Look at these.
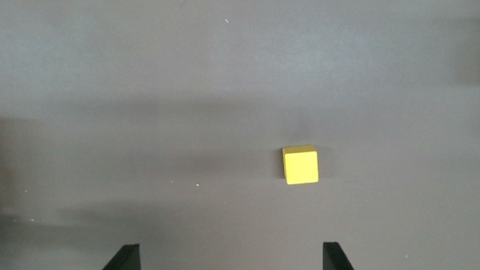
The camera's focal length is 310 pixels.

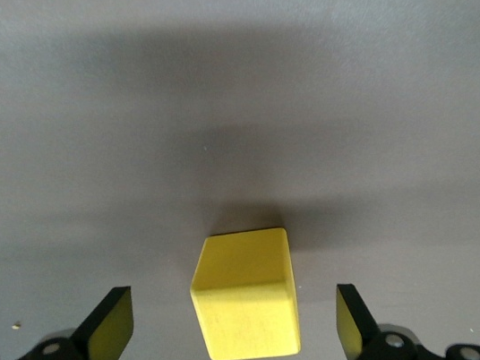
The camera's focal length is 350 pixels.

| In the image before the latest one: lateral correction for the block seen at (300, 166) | Right by 87 millimetres |
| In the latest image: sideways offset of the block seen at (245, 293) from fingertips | Right by 5 millimetres |
